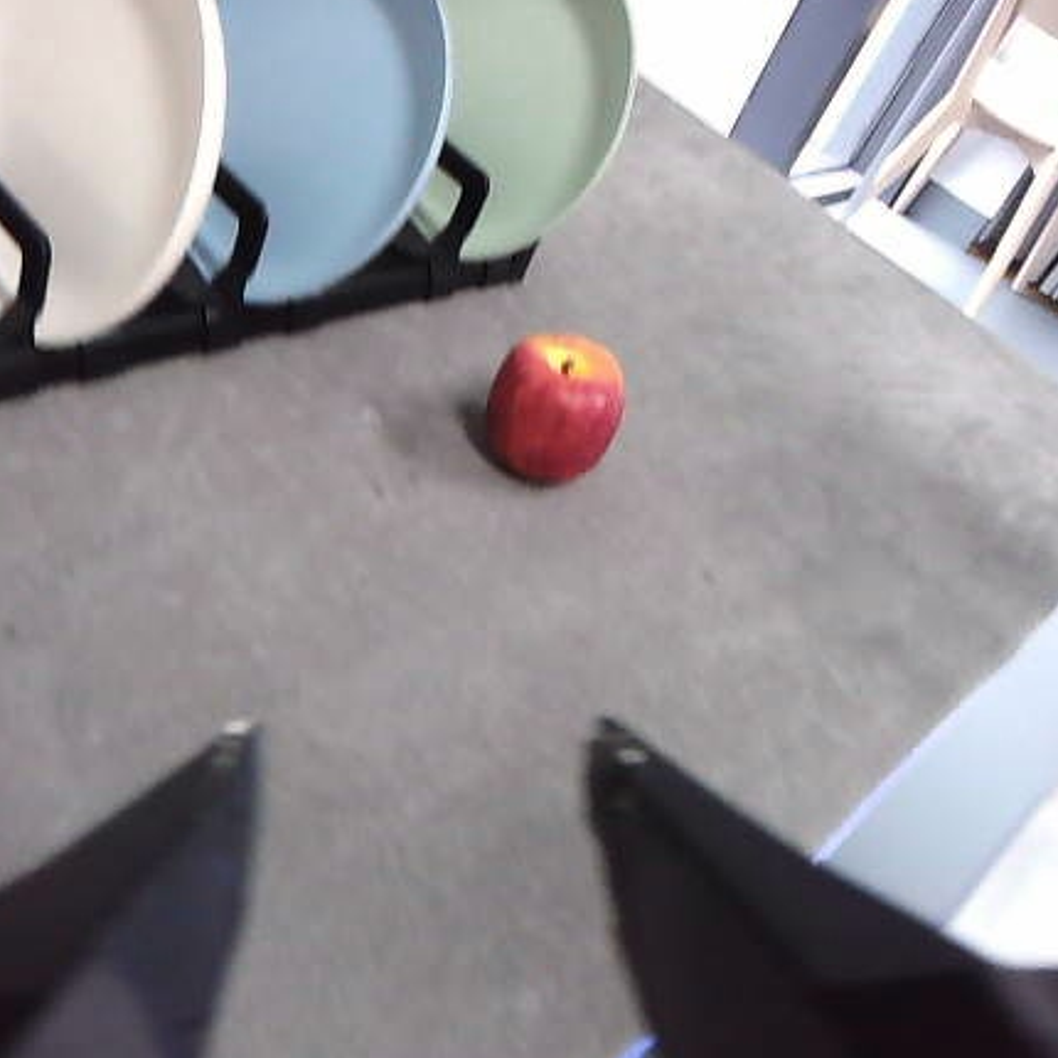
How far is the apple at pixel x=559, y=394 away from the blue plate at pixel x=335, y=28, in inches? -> 9.0 in
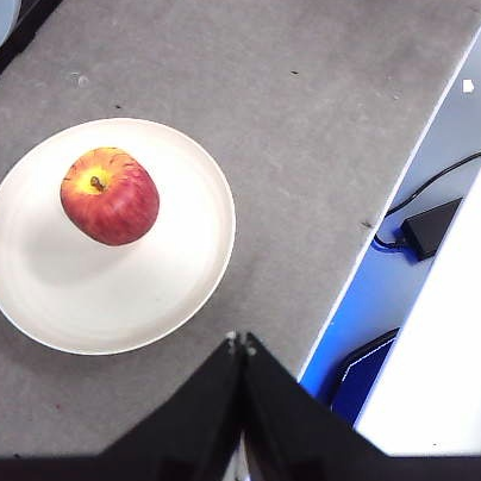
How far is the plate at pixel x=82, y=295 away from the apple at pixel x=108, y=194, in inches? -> 3.9 in
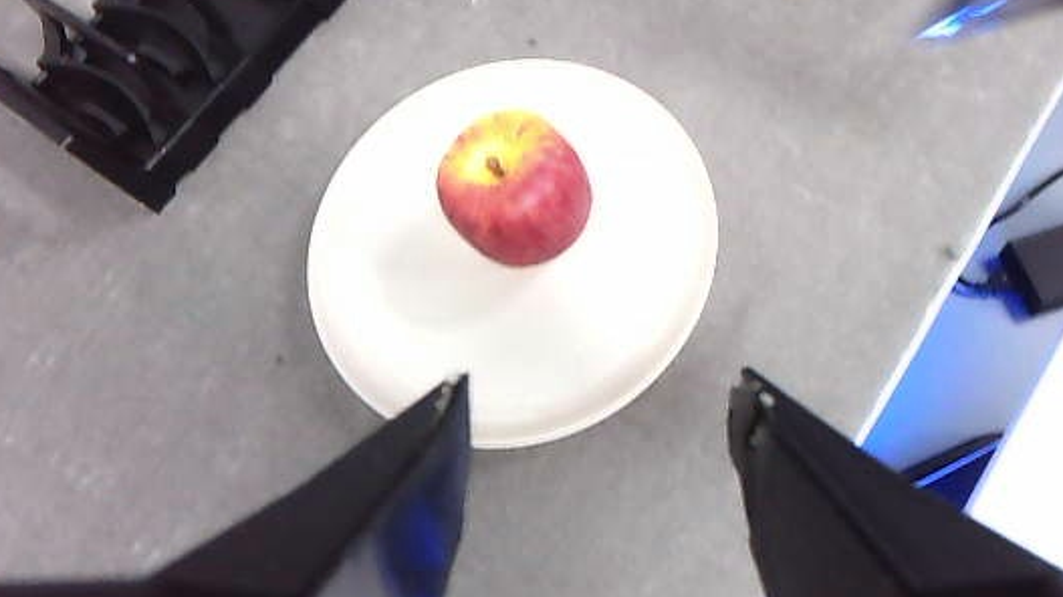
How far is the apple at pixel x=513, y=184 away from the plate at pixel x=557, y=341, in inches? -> 3.5 in
